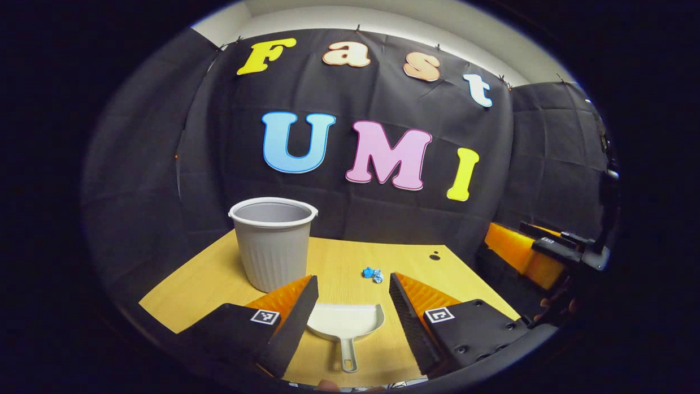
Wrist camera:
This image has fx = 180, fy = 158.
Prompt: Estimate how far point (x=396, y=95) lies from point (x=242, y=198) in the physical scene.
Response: It's about 35.4 in.

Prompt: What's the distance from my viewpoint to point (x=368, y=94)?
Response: 26.3 in.

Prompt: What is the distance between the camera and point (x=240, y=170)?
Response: Around 28.7 in.

